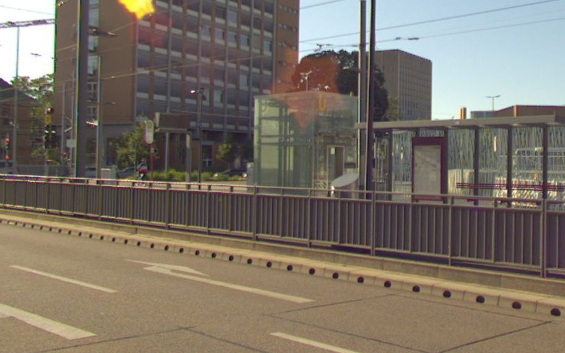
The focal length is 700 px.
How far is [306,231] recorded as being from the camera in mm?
11539

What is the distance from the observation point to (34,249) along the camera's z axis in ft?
47.8

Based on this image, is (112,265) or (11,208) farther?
(11,208)

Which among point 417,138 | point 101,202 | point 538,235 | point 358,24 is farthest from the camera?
point 358,24

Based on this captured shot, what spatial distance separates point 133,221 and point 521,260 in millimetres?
9432

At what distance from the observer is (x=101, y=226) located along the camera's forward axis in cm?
1706

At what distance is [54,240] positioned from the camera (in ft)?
54.2

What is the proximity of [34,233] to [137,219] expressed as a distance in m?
3.78

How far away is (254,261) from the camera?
39.1ft

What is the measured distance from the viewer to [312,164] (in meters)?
27.7

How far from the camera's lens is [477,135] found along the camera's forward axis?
69.9ft

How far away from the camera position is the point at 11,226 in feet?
62.8

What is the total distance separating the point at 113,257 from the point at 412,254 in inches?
234

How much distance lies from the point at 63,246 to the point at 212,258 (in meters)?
4.19

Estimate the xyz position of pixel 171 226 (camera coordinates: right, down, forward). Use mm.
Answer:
(-2183, 986, 14658)

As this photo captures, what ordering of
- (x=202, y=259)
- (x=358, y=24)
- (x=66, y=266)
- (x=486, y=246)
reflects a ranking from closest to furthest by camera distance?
(x=486, y=246)
(x=66, y=266)
(x=202, y=259)
(x=358, y=24)

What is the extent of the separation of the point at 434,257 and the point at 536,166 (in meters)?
11.8

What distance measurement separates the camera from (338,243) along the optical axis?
1096cm

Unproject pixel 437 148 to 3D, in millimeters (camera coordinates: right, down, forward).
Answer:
(5053, -873, 22250)

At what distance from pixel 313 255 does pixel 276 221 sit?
1150 mm

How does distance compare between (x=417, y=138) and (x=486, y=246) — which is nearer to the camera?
(x=486, y=246)

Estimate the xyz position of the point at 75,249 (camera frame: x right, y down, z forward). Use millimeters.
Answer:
(-4061, 1405, 14767)

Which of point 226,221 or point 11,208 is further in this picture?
point 11,208
